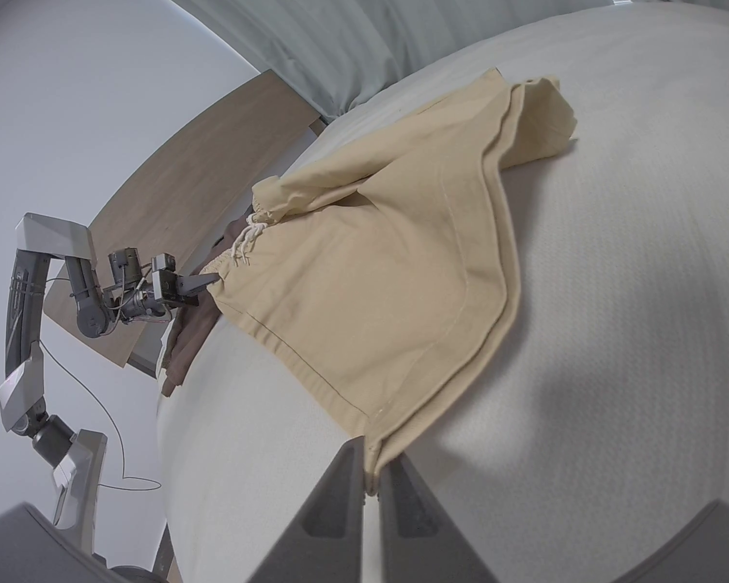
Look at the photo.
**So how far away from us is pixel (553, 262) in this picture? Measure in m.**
Approx. 0.089 meters

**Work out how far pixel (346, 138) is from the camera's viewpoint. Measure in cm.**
Approx. 58.3 centimeters

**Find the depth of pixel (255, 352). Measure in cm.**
Approx. 22.5 centimeters

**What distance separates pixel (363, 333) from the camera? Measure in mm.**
Approx. 139 millimeters

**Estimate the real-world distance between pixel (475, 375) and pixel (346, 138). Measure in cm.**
Approx. 65.7 centimeters

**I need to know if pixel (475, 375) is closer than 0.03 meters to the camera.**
Nope

